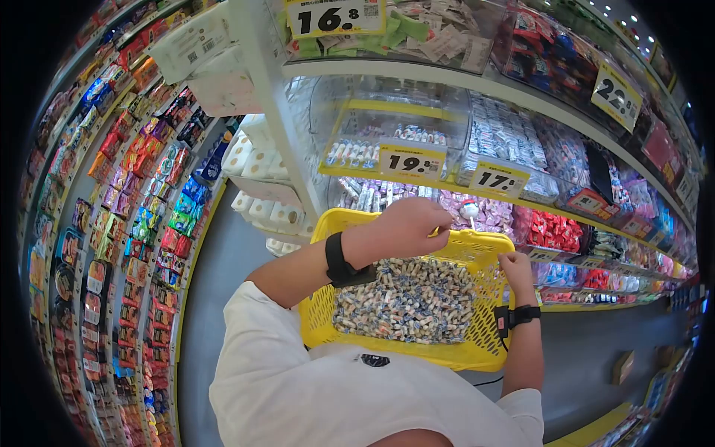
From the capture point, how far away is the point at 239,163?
0.480 meters

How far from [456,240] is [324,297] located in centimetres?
34.7

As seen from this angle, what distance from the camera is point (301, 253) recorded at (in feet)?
1.022

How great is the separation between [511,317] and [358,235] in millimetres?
368

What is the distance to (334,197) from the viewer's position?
23.09 inches

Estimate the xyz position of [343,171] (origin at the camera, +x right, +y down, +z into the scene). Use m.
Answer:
(-0.043, -0.113, 0.411)

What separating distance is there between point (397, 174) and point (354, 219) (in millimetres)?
200

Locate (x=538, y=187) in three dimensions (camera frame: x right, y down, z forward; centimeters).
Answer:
(33.7, -8.7, 34.7)

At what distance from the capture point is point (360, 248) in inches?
11.63

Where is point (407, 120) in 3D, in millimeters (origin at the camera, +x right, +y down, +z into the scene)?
(171, -462, 855)

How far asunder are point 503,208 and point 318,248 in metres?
0.498

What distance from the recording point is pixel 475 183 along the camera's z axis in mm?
340

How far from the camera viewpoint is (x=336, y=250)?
29.9cm

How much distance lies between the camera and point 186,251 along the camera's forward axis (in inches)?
55.74

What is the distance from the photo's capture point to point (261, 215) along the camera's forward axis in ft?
2.082

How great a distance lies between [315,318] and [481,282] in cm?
45.6

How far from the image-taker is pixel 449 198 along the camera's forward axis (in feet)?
1.786
